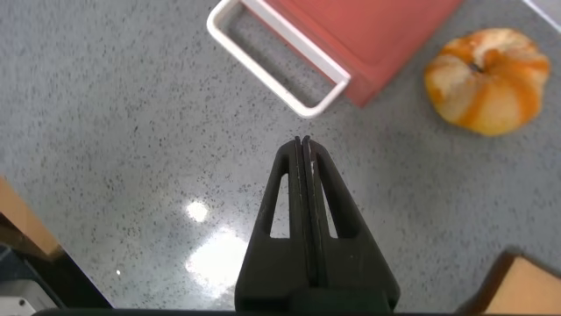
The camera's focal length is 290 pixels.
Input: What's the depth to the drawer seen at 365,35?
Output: Approximately 237 mm
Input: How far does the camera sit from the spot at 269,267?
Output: Approximately 68 mm
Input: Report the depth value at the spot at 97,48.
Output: Approximately 336 mm
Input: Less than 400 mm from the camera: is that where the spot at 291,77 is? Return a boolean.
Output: True
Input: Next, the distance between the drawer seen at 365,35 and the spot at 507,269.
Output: Approximately 259 mm
